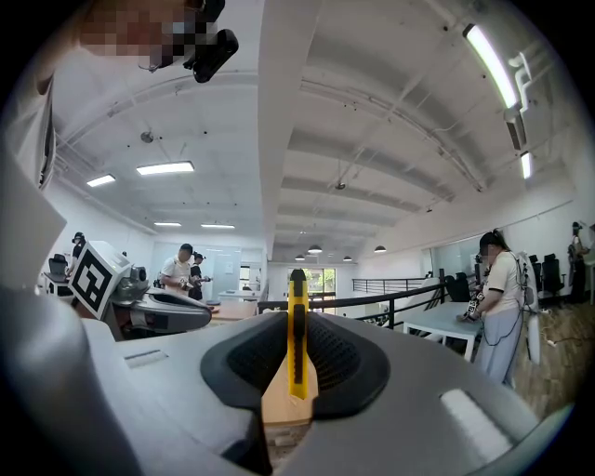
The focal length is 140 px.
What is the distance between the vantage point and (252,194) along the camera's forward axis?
4207 mm

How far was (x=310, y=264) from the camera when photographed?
7433 millimetres

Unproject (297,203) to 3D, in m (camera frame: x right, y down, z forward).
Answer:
(0.011, -1.337, 4.875)

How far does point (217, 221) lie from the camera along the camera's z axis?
556.5 centimetres

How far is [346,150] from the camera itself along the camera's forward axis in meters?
2.516

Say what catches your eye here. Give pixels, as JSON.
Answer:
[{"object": "knife", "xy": [296, 336]}]

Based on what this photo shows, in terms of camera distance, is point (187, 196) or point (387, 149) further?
point (187, 196)

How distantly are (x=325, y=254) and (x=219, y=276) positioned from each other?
530.1 cm

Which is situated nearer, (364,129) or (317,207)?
(364,129)

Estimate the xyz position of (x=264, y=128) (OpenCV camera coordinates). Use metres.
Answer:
(-0.215, -0.726, 0.754)

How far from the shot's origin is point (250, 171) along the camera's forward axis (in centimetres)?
317.7

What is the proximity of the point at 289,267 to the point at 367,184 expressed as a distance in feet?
17.748

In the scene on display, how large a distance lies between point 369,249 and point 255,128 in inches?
302.39

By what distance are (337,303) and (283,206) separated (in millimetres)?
4336

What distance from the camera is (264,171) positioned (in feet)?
3.806

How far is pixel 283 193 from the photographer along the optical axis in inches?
168.69

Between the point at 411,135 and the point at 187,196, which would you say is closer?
the point at 411,135

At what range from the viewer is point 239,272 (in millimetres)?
5382
